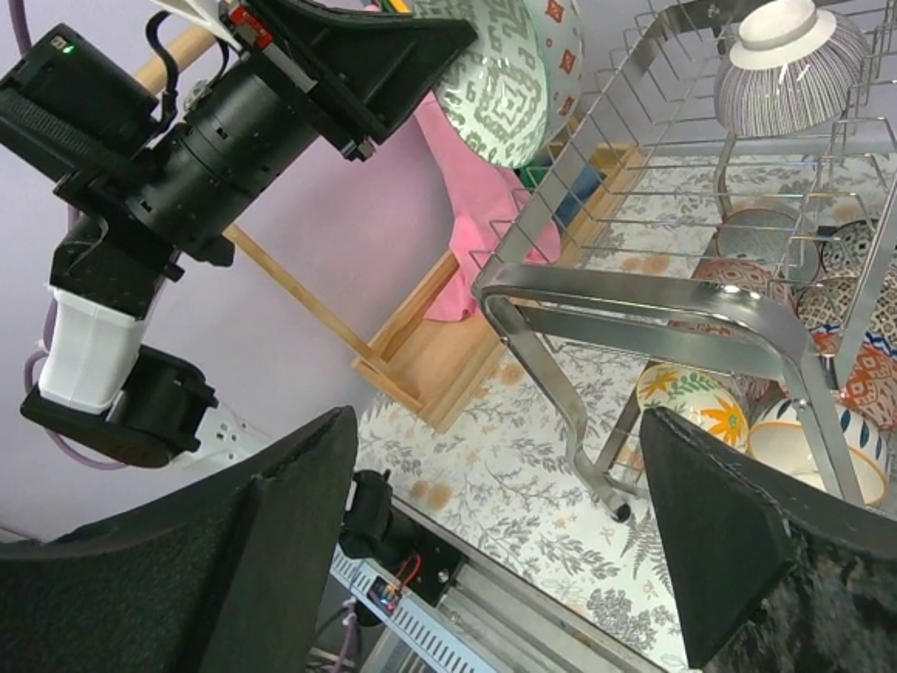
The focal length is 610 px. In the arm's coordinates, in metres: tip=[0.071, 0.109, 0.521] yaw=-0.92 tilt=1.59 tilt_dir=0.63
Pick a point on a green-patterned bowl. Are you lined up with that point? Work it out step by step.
Green-patterned bowl: pixel (495, 39)
Going straight down, the gripper lands: below the picture
Offset right in the picture: about -0.018 m
Offset up in the picture: about 0.259 m
Picture right, in the arm's axes = (cos(yaw), sin(yaw)) = (cos(-0.92), sin(-0.92)) = (0.606, -0.796)
Picture up, in the arm's axes = (-sin(yaw), cos(yaw)) = (0.796, 0.606)
Move = offset right * picture right + offset up * picture up = -0.018 * (0.606, -0.796) + 0.259 * (0.796, 0.606) = (0.195, 0.171) m
New position = tip + move = (0.071, 0.109) + (0.195, 0.171) = (0.266, 0.280) m
Length of the move = sqrt(0.195^2 + 0.171^2) = 0.259 m
Lined up (within 0.02 m)? 0.259 >= 0.02, so no
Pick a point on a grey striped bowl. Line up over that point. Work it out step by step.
Grey striped bowl: pixel (794, 68)
Going straight down, the gripper lands: below the picture
Offset right in the picture: about 0.136 m
Offset up in the picture: about 0.305 m
Picture right, in the arm's axes = (cos(yaw), sin(yaw)) = (cos(-0.92), sin(-0.92)) = (0.606, -0.796)
Picture up, in the arm's axes = (-sin(yaw), cos(yaw)) = (0.796, 0.606)
Move = offset right * picture right + offset up * picture up = 0.136 * (0.606, -0.796) + 0.305 * (0.796, 0.606) = (0.325, 0.077) m
New position = tip + move = (0.071, 0.109) + (0.325, 0.077) = (0.396, 0.186) m
Length of the move = sqrt(0.325^2 + 0.077^2) = 0.334 m
Lined up before the move (within 0.02 m)? 0.334 >= 0.02, so no
